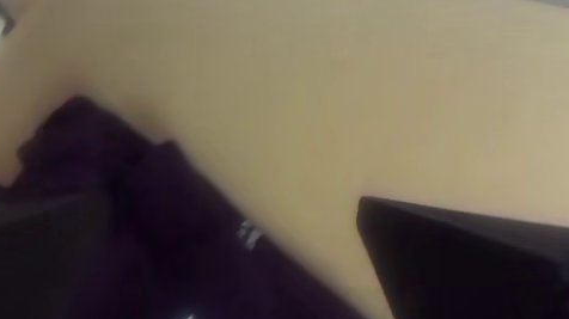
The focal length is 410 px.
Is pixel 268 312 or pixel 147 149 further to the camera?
pixel 147 149

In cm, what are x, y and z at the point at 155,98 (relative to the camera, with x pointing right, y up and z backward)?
(-13.4, 6.3, -41.2)

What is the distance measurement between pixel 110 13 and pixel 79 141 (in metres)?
0.259

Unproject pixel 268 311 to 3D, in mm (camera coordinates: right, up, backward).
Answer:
(-9, -106, -273)

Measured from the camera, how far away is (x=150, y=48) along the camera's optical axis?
1.506 ft

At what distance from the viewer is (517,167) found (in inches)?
11.33

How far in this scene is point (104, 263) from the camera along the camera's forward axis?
0.975 ft

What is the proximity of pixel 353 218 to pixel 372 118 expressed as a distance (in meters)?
0.090

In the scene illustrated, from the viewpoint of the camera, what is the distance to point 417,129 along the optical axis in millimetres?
327

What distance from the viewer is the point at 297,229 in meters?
0.307

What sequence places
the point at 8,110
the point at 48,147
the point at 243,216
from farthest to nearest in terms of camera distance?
the point at 8,110 → the point at 48,147 → the point at 243,216

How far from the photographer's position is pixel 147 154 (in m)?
0.334

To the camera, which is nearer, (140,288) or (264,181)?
(140,288)

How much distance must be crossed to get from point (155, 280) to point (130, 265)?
0.024 m

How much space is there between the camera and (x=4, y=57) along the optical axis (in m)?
0.549

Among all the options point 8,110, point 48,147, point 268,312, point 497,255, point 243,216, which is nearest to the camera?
point 497,255

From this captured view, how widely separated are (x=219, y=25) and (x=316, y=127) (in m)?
0.191

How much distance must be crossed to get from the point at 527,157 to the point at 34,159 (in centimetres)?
45.7

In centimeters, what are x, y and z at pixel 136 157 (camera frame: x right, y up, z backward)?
(-13.1, 0.0, -35.2)

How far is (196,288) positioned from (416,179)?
18.2cm

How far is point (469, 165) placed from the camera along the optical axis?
300 mm

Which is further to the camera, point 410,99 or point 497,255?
point 410,99

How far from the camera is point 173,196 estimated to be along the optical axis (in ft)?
1.035
